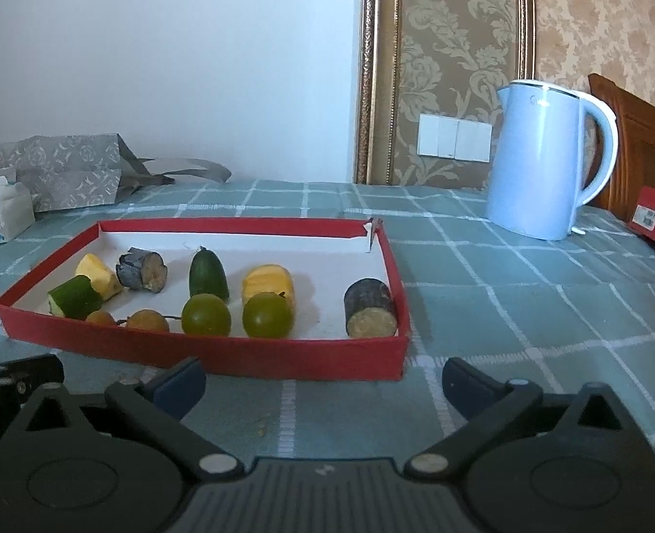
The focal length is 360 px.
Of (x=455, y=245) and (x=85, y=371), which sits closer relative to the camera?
(x=85, y=371)

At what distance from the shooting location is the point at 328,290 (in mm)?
306

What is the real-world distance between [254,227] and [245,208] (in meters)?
0.150

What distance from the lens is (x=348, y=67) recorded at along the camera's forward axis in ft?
2.368

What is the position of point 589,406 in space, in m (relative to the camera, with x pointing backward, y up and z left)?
(-0.066, -0.034, -0.065)

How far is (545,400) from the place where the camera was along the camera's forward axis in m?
0.077

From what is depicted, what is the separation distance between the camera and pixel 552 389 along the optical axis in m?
0.201

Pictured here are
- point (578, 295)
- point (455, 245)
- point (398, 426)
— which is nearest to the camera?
point (398, 426)

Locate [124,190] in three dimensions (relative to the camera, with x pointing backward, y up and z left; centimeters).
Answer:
(-52.8, 12.8, 34.0)

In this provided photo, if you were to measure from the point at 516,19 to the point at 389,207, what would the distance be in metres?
0.585

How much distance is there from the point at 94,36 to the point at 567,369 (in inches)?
42.29

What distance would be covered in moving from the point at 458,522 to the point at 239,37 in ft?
2.838

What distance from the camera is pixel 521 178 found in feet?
1.528

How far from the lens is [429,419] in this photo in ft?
0.607

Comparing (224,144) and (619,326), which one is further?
(224,144)

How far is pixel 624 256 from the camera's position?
43.2cm

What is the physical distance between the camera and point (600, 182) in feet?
1.371

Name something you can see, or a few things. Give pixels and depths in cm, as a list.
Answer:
- pale blue kettle (542,159): 44.2 cm
- tray (247,348): 19.7 cm
